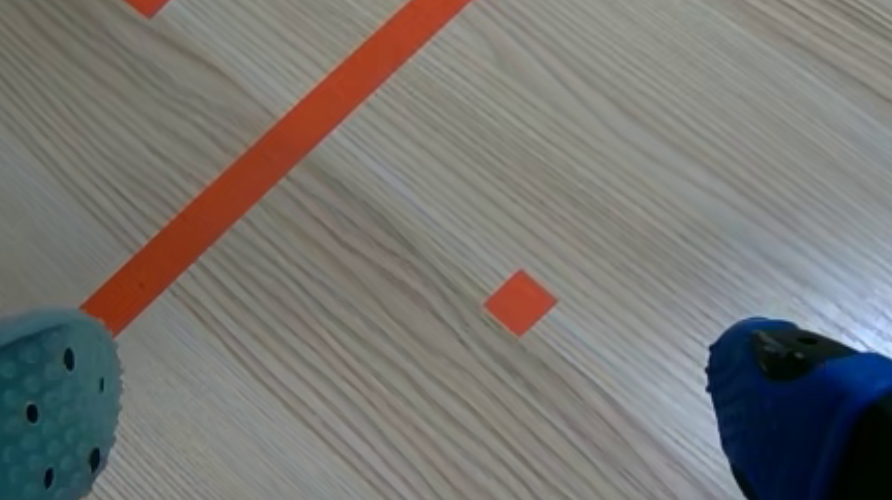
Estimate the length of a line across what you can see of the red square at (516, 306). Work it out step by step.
Actual size ≈ 2.0 cm
Edge pixels: (500, 322), (539, 284)
Size in the image = √((539 - 500)² + (322 - 284)²) = 54 px
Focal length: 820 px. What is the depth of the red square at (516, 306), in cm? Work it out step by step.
Depth = focal length × actual size / size in the image = 820 × 2.0 / 54 = 30.4 cm
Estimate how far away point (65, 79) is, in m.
0.342
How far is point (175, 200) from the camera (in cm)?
32.2
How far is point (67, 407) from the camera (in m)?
0.103
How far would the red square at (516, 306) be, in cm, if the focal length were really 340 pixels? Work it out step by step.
Depth = focal length × actual size / size in the image = 340 × 2.0 / 54 = 12.6 cm
